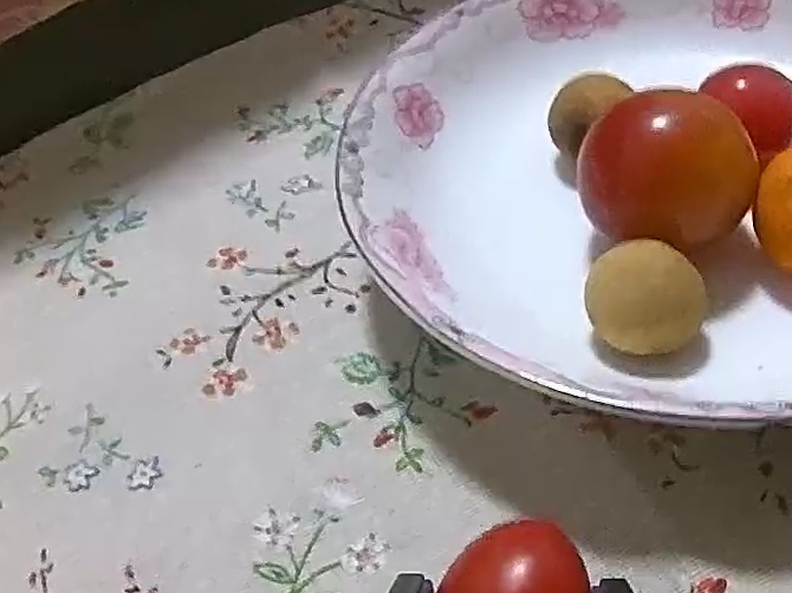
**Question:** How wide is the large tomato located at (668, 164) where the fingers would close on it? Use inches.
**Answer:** 1.6 inches.

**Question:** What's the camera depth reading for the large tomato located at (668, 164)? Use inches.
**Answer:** 7.3 inches.

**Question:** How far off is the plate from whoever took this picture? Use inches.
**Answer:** 8.6 inches.

